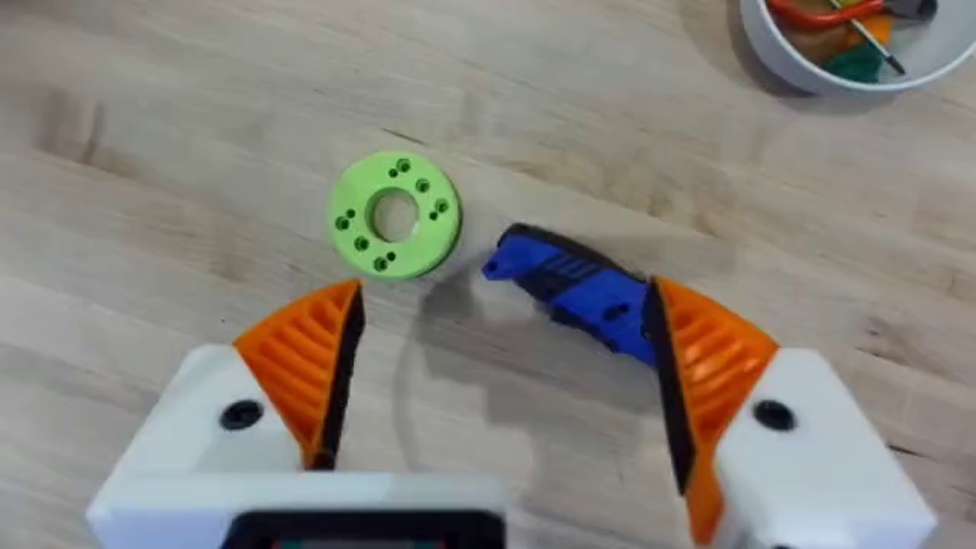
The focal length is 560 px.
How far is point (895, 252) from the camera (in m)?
0.402
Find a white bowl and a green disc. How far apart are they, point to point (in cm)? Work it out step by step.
White bowl: at (937, 48), depth ≈ 35.0 cm
Green disc: at (388, 173), depth ≈ 38.1 cm
Difference across the image ≈ 35.9 cm
Depth difference = 38.1 - 35.0 = 3.1 cm
Total distance = √(difference across the image² + depth difference²) = √(35.9² + 3.1²) = 36.0 cm
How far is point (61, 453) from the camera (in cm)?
39.7
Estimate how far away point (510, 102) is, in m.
0.403
